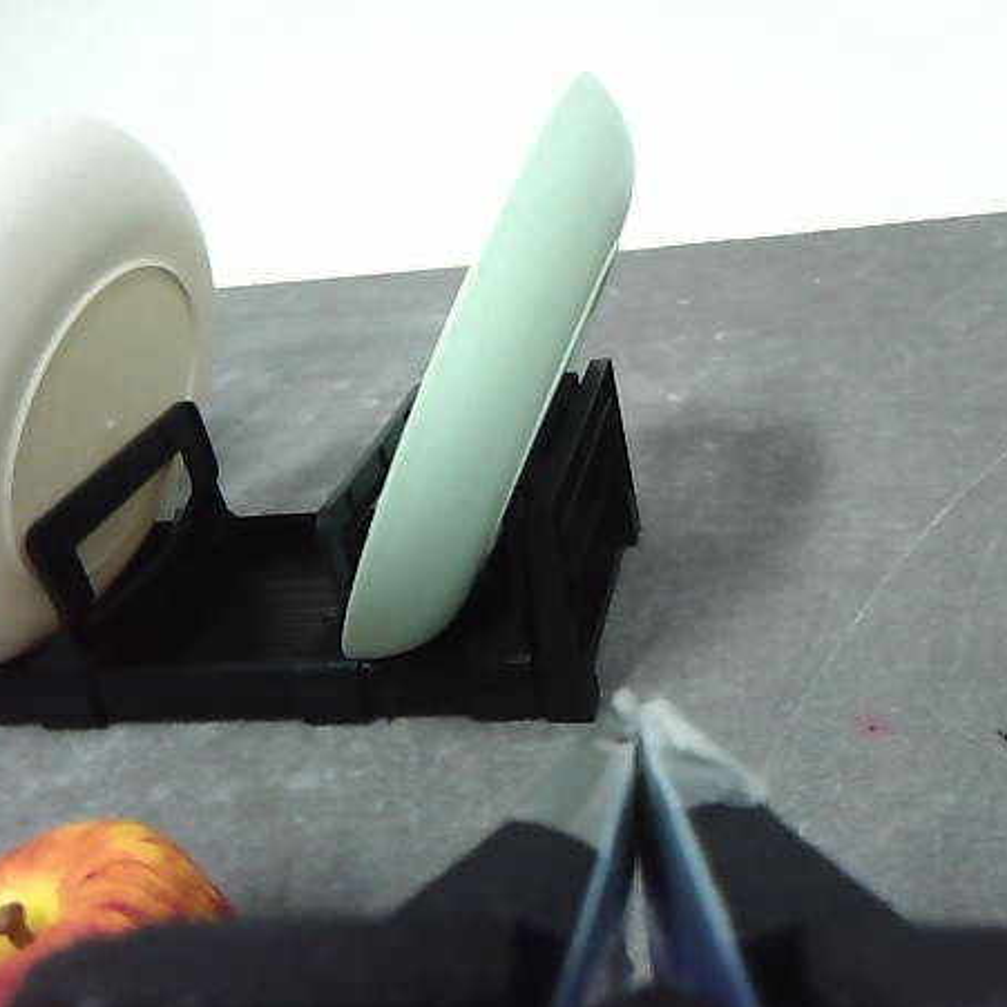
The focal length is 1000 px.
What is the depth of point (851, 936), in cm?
5.8
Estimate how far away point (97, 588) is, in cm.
36.9
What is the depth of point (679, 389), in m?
0.545
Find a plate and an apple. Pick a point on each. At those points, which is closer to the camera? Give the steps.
Plate: at (525, 300), depth ≈ 24.4 cm
Apple: at (103, 876), depth ≈ 21.1 cm
Compare the depths: 21.1 < 24.4
Closer: apple
